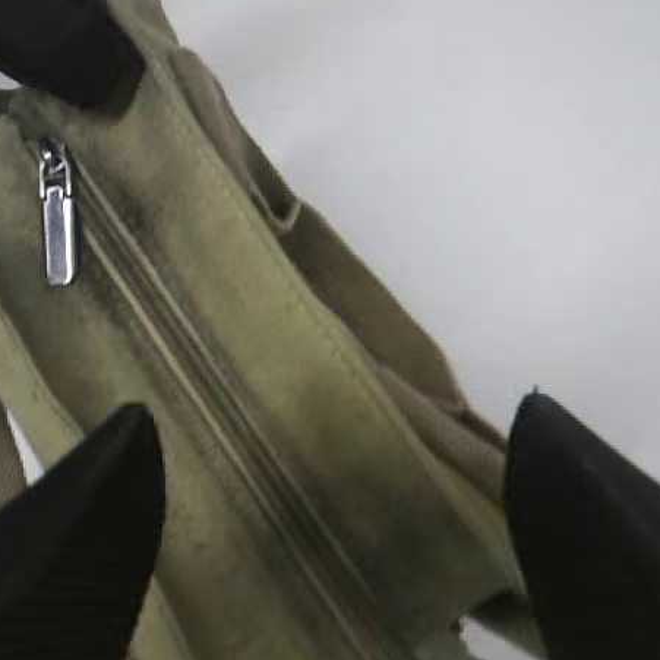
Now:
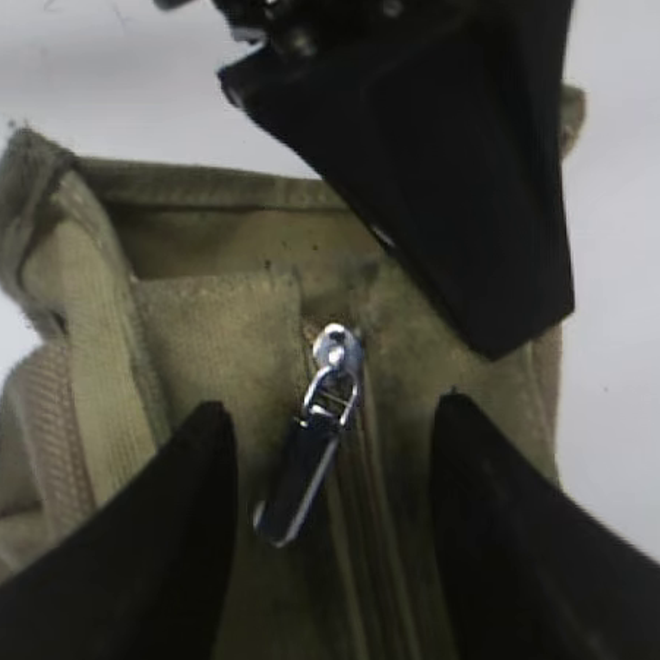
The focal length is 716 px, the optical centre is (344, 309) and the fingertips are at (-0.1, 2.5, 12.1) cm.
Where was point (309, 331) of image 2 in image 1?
[32, 146]
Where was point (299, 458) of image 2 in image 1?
[53, 224]
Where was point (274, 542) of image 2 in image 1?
[62, 281]
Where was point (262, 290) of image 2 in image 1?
out of view
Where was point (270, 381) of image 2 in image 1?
[17, 187]
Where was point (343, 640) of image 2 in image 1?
[131, 321]
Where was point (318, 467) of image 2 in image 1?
[65, 221]
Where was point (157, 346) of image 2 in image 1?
out of view
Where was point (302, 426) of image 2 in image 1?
[46, 204]
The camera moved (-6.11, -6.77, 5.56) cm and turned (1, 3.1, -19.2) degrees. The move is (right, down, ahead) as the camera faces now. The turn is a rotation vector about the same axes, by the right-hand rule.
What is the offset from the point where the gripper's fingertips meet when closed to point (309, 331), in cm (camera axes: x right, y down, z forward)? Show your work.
Same point in image 1: (32, 146)
Lens distortion: small
Corrected for the turn = (32, 146) rotated by (-1, -3.1, 19.2) degrees = (58, 54)
Parallax in y = 54 − 331 = -277 px
Pixels from centre = 54 − 309 = -255 px
Depth = (focal length × move down − pixels from centre × move ahead) ÷ parallax = (716 × (-6.77) − (-255) × 5.56) ÷ (-277) = (-4847.32 − (-1417.8)) ÷ (-277) = -3429.52 ÷ (-277) = 12.4 cm
Right of the camera = (x − centre x) × depth ÷ focal length = (309 − 344) × 12.4 ÷ 716 = -0.6 cm
Down from the camera = (y − centre y) × depth ÷ focal length = (331 − 309) × 12.4 ÷ 716 = 0.4 cm
Offset = (right, down, depth) − fingertips = (-0.6, 0.4, 12.4) − (-0.1, 2.5, 12.1) = (-0.5, -2.1, 0.3) cm
Is that point where the fingertips would close? no
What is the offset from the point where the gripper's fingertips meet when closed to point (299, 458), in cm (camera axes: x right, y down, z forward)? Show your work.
Same point in image 1: (53, 224)
Lens distortion: small
Corrected for the turn = (53, 224) rotated by (-1, -3.1, 19.2) degrees = (52, 136)
Parallax in y = 136 − 458 = -322 px
Pixels from centre = 136 − 309 = -173 px
Depth = (focal length × move down − pixels from centre × move ahead) ÷ parallax = (716 × (-6.77) − (-173) × 5.56) ÷ (-322) = (-4847.32 − (-961.88)) ÷ (-322) = -3885.44 ÷ (-322) = 12.1 cm
Right of the camera = (x − centre x) × depth ÷ focal length = (299 − 344) × 12.1 ÷ 716 = -0.8 cm
Down from the camera = (y − centre y) × depth ÷ focal length = (458 − 309) × 12.1 ÷ 716 = 2.5 cm
Offset = (right, down, depth) − fingertips = (-0.8, 2.5, 12.1) − (-0.1, 2.5, 12.1) = (-0.7, 0.0, 0.0) cm
Is that point where the fingertips would close? yes
